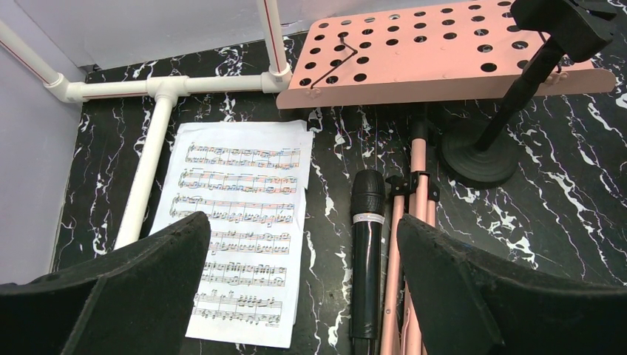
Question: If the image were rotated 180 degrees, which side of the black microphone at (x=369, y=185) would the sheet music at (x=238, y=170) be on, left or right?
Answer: right

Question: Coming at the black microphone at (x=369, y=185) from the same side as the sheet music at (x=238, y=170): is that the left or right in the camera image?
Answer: left

